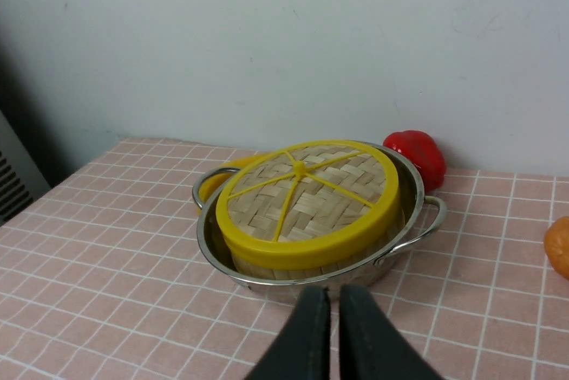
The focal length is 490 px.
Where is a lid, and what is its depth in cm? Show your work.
Pixel: (309, 203)
Opposite edges: (221, 231), (397, 179)
Apparent size = sqrt((397 - 221)^2 + (231 - 179)^2) = 184 px
Physical size: about 20.8 cm
Depth = focal length * physical size / apparent size = 490 * 20.8 / 184 = 55.4 cm
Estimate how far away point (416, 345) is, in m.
0.483
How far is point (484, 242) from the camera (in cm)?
57.3
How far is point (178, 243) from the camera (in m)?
0.702
